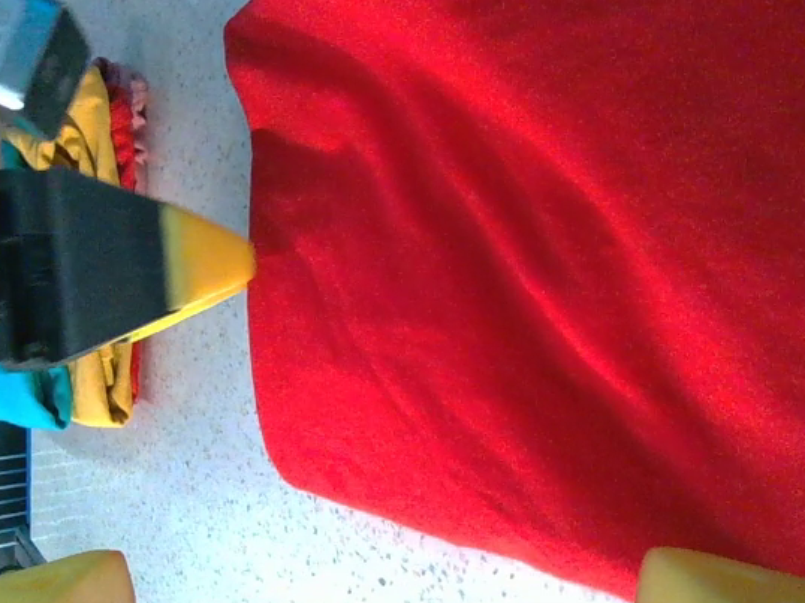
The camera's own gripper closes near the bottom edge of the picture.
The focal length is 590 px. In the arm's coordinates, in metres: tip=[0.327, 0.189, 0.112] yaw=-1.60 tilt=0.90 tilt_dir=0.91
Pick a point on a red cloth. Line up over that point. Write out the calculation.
Red cloth: pixel (549, 292)
Where the gripper would land: (614, 498)
Offset right in the picture: about -0.017 m
Offset up in the picture: about 0.055 m
Picture right, in the arm's axes = (cos(yaw), sin(yaw)) = (cos(-1.60), sin(-1.60)) = (-0.029, -1.000)
Picture up, in the arm's axes = (-sin(yaw), cos(yaw)) = (1.000, -0.029)
Move = offset right * picture right + offset up * picture up = -0.017 * (-0.029, -1.000) + 0.055 * (1.000, -0.029) = (0.055, 0.015) m
Target = tip + move = (0.327, 0.189) + (0.055, 0.015) = (0.382, 0.204) m
Distance to move = sqrt(0.055^2 + 0.015^2) = 0.057 m
Lined up to begin with (within 0.02 m)? 0.057 >= 0.02, so no
